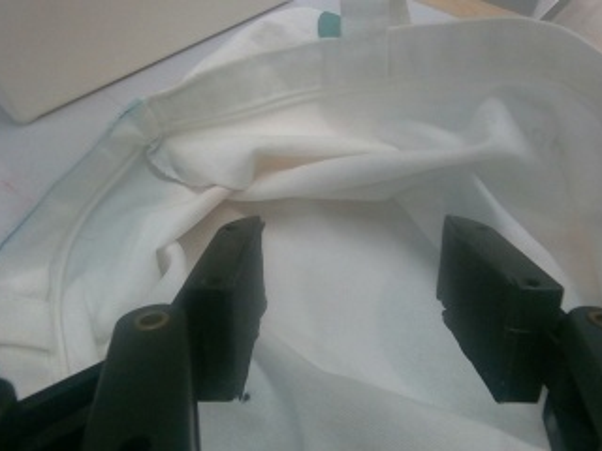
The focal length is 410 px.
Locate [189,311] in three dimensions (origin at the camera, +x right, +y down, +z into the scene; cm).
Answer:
(-2.0, 1.5, 7.4)

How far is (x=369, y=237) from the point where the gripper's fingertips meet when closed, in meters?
0.111

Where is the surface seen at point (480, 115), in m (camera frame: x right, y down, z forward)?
(0.085, -0.052, 0.191)

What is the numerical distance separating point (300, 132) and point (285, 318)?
0.101 metres

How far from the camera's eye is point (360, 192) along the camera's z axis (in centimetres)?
21.6

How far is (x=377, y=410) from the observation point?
0.484 feet

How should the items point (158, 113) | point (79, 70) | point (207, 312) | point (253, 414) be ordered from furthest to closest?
point (79, 70) > point (158, 113) > point (253, 414) > point (207, 312)

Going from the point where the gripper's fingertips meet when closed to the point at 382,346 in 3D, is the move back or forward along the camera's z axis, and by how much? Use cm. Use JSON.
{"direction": "forward", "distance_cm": 7.8}

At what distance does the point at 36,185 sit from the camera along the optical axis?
0.848 feet

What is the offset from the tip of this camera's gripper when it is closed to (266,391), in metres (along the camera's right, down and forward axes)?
(-0.027, 0.061, 0.053)

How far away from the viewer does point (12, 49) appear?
0.260 meters

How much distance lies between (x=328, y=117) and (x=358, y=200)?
1.98 inches

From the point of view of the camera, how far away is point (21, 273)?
0.176 meters

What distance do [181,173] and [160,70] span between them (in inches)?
6.31

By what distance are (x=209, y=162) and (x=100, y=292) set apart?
0.265 feet

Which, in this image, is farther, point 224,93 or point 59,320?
point 224,93

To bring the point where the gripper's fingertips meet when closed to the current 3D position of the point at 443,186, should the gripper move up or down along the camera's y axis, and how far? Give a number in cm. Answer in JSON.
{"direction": "up", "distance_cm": 2.6}

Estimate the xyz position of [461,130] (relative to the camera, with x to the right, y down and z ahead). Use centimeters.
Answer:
(8.0, -4.7, 20.1)

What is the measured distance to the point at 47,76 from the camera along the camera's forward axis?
0.929 feet

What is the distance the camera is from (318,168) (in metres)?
0.211

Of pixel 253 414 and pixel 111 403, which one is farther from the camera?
pixel 253 414

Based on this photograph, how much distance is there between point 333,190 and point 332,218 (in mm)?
19

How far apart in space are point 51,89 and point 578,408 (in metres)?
0.339

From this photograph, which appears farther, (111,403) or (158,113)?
(158,113)

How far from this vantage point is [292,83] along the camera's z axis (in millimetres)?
222

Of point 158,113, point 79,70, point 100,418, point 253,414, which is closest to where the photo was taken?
point 100,418

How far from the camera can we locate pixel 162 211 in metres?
0.207
